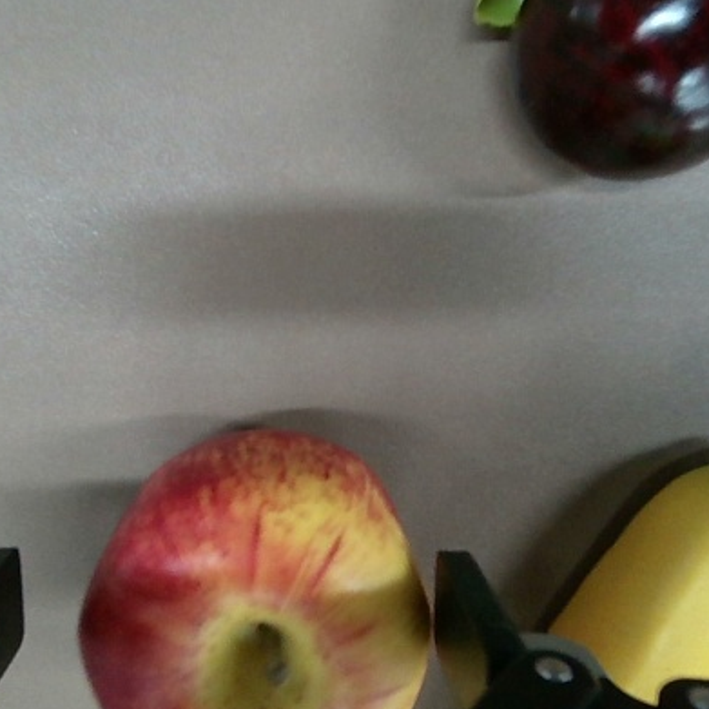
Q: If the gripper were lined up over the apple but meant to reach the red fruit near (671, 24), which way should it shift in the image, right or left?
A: right
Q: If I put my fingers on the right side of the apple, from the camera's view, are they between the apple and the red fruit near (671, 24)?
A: yes
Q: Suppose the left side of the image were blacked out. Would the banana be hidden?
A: no
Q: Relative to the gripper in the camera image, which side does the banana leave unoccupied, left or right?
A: left
